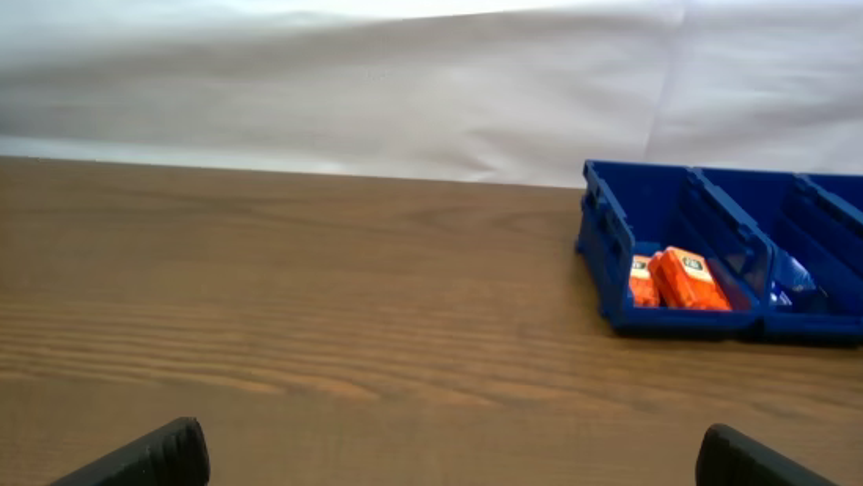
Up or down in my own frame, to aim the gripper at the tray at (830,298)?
Down

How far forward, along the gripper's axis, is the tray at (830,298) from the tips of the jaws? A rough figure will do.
About 299 mm

